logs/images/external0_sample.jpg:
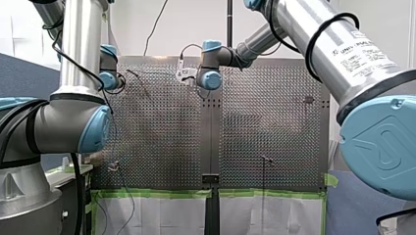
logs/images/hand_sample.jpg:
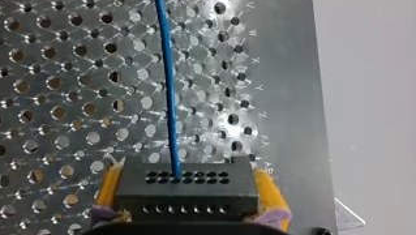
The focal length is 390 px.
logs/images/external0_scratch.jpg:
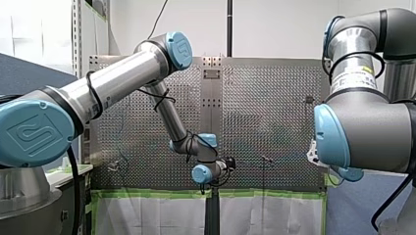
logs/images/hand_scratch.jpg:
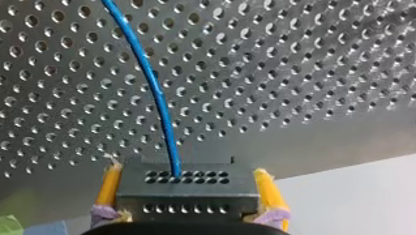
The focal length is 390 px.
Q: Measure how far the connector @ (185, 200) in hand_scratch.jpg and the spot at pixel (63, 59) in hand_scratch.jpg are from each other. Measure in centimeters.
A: 23.5 cm.
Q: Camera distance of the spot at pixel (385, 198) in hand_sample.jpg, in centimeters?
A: 33.8 cm.
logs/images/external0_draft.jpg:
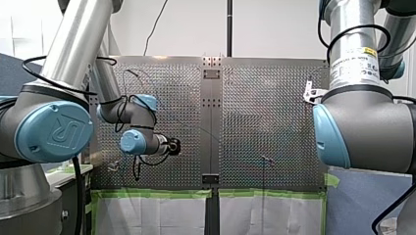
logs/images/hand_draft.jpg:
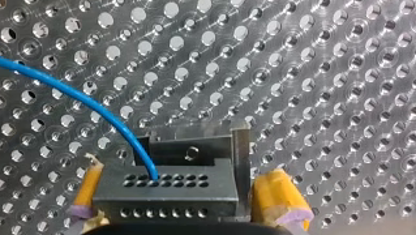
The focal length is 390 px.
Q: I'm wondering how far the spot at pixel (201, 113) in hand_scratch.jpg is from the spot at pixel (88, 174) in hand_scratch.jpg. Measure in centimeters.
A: 12.2 cm.
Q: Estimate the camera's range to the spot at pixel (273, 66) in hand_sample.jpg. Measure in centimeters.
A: 29.2 cm.
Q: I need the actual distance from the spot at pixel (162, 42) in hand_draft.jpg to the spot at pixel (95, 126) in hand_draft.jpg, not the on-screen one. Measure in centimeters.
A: 7.1 cm.
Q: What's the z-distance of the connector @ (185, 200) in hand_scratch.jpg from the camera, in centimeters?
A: 10.6 cm.
